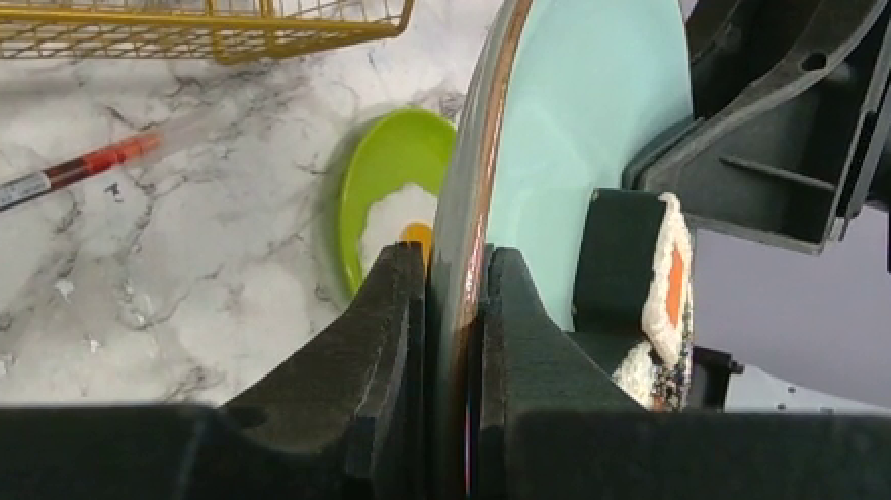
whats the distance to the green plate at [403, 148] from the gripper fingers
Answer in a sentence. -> The Euclidean distance from the gripper fingertips to the green plate at [403, 148] is 14.3 inches.
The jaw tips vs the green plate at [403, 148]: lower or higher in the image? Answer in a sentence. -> In the image, the jaw tips appear lower than the green plate at [403, 148].
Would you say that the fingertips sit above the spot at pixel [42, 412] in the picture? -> Yes.
